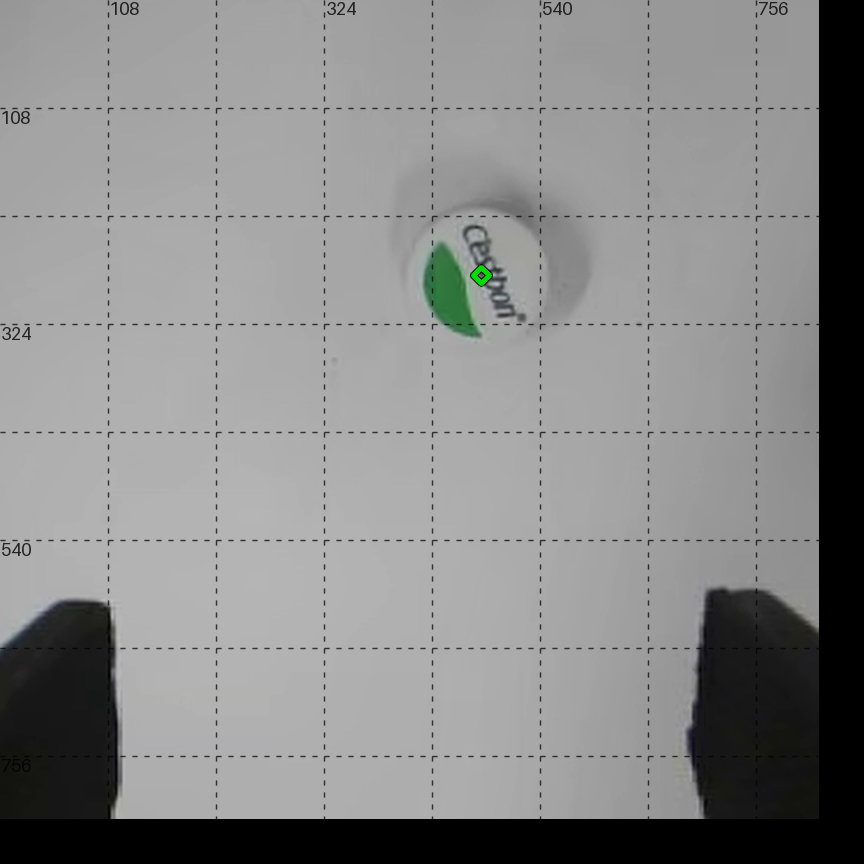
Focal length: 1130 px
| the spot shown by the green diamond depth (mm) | 226 |
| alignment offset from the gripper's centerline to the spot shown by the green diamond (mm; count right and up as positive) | 16, 10 |
